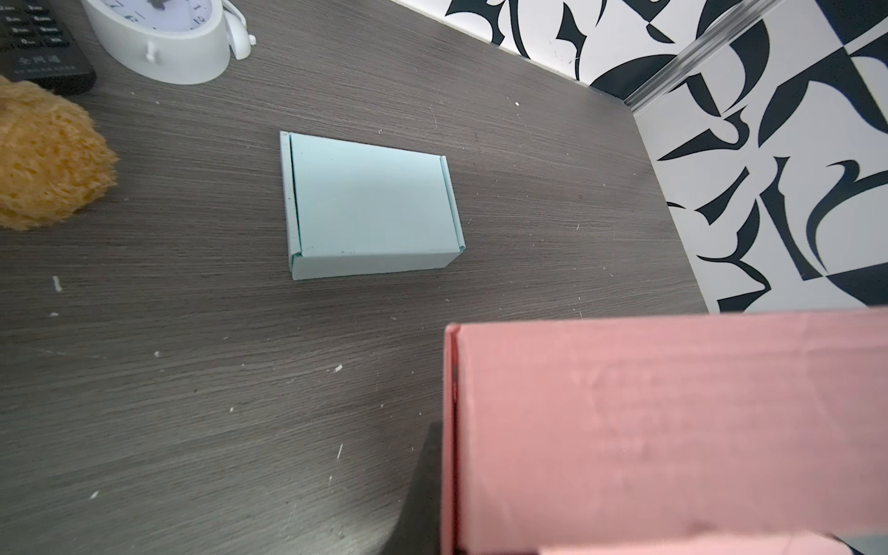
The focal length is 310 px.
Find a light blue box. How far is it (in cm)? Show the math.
Location: (371, 201)
Endpoints: (285, 206), (453, 192)
Size in pixels = √((453 - 285)² + (206 - 192)²) = 169 px
Real size ≈ 15.5 cm
Distance from the camera = focal length · real size / size in pixels = 310 · 15.5 / 169 = 28.4 cm
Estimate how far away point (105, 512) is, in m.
0.175
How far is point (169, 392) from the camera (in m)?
0.202
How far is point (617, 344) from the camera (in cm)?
7.0
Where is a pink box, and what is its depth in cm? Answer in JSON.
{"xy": [633, 434], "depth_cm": 6.0}
